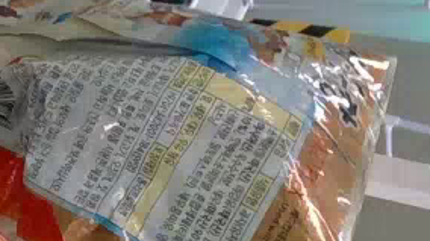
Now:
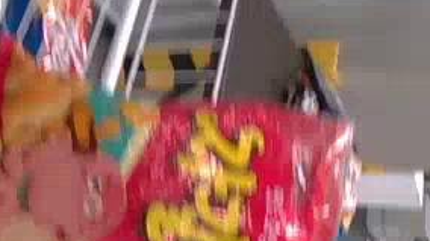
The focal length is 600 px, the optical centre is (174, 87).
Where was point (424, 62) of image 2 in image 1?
out of view
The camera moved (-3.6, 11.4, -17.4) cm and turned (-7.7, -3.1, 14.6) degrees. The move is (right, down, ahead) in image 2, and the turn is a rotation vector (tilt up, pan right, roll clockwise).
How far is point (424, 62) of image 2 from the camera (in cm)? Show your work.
Same point in image 1: out of view, so can't triangulate
Depth: about 154.8 cm
